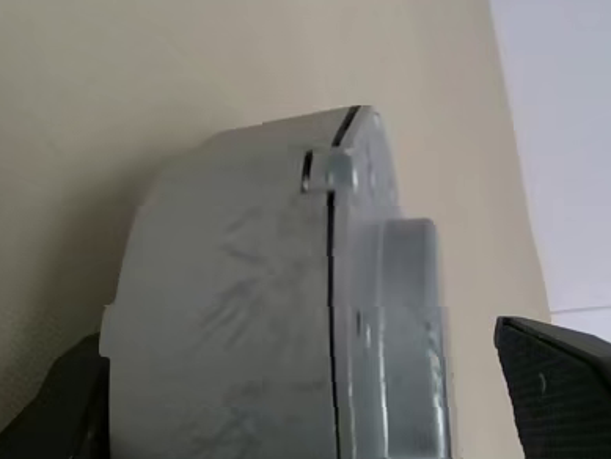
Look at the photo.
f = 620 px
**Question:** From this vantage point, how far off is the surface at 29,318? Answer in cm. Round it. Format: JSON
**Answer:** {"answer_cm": 9}

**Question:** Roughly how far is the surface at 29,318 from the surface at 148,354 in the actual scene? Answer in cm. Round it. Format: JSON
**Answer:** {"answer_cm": 3}

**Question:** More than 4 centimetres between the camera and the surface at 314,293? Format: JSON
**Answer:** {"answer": true}

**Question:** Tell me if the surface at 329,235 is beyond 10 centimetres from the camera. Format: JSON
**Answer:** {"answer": false}

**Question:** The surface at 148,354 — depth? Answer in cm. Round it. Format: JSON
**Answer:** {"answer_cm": 7}

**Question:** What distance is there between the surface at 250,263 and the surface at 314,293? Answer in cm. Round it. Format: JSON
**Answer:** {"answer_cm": 1}

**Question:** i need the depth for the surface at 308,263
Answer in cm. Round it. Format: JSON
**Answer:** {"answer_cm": 7}

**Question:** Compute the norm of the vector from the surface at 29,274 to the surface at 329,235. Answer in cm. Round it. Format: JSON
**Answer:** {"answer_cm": 5}

